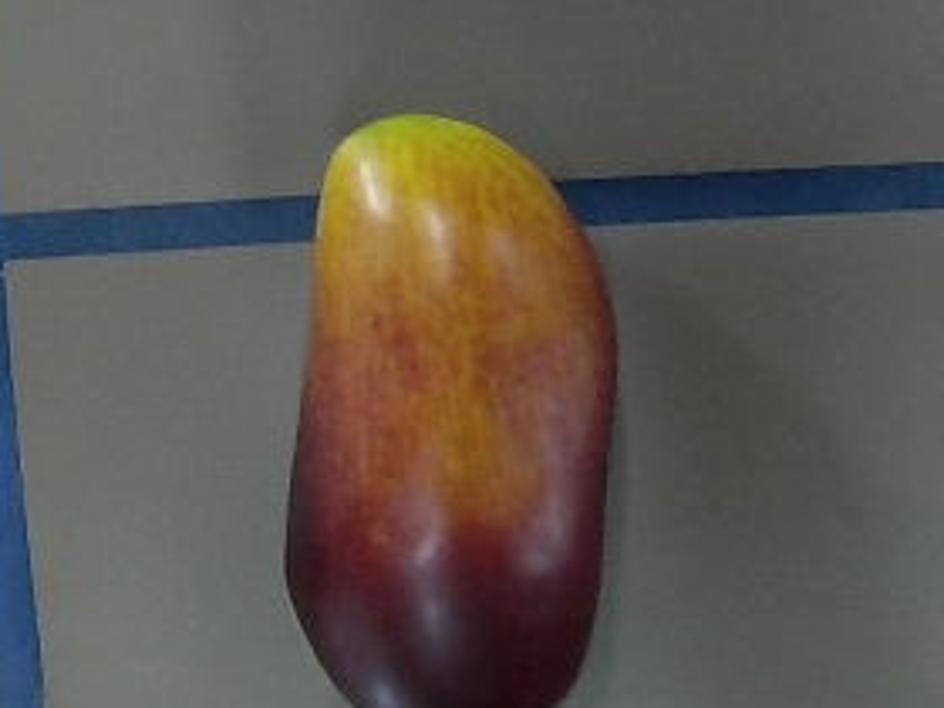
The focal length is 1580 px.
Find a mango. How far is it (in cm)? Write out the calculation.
Location: (450, 460)
Endpoints: (297, 423), (607, 447)
Size in the image = √((607 - 297)² + (447 - 423)²) = 311 px
Physical size ≈ 6.4 cm
Distance = focal length · physical size / size in the image = 1580 · 6.4 / 311 = 32.5 cm
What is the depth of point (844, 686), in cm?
37.9
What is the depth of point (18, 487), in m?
0.366
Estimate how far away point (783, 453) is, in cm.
37.4
